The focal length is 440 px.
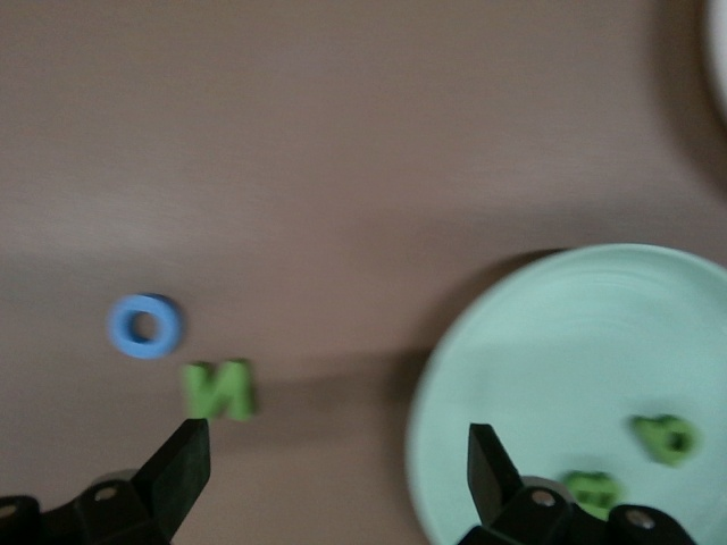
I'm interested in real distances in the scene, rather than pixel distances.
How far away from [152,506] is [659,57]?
289 mm

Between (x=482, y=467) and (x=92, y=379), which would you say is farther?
(x=92, y=379)

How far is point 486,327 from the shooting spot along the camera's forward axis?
0.745ft

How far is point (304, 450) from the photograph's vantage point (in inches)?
9.37

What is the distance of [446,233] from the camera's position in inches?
9.00

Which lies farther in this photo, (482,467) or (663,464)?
(663,464)

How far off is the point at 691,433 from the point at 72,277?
33.2 cm

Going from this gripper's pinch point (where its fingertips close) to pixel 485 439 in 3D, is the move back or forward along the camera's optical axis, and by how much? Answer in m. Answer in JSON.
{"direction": "back", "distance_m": 0.028}

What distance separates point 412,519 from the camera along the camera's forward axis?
9.61 inches

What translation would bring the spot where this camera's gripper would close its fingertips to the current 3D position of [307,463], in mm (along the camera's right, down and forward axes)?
(-22, 39, 75)

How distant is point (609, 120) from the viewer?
0.742ft

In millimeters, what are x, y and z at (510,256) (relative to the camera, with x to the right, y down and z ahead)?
(75, -11, 231)

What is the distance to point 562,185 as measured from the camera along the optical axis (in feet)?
0.750

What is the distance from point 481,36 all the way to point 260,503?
0.894 feet

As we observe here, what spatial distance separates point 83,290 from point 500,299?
8.43 inches

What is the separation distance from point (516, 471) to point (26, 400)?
0.812ft

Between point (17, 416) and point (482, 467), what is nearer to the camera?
point (482, 467)

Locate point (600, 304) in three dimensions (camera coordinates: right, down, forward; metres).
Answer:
(0.121, 0.014, 0.227)

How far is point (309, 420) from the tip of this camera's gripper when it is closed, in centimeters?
7.7

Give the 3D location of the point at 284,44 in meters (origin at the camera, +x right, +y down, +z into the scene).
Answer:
(-0.041, -0.116, 0.218)

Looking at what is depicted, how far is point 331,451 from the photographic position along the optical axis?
238mm

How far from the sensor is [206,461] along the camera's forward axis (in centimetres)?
14.9

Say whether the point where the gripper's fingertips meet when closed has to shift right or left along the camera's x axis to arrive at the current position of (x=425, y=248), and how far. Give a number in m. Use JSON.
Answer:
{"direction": "right", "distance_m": 0.041}

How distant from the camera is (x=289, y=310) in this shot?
0.230 metres

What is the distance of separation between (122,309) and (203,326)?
41 millimetres
